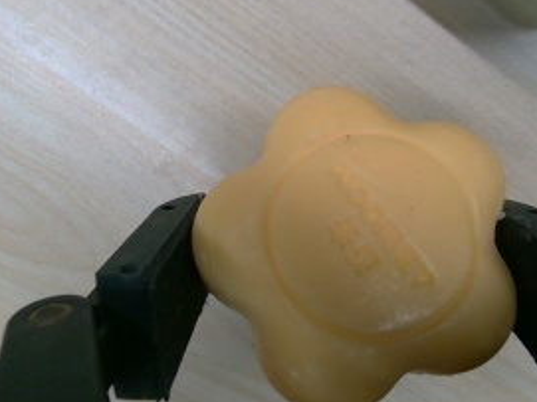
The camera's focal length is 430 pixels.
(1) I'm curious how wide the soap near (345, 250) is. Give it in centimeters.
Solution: 5.9 centimeters
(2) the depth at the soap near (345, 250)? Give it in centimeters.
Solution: 7.1 centimeters
